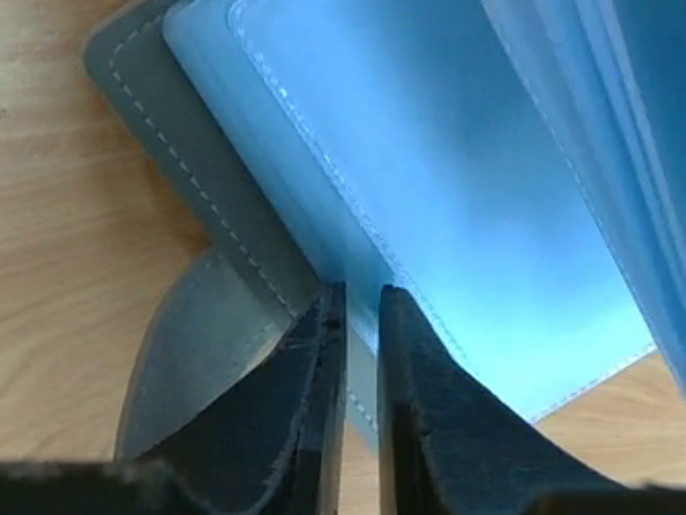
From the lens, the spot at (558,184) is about 14.1 cm away.
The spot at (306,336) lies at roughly 11.7 cm from the camera.
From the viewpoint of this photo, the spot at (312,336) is 11.7 cm away.
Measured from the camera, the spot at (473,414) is 9.2 cm away.
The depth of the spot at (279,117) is 12.7 cm.
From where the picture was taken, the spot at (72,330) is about 15.2 cm away.
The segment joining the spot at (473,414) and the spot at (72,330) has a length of 8.5 cm.
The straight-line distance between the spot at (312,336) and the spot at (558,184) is 5.1 cm.
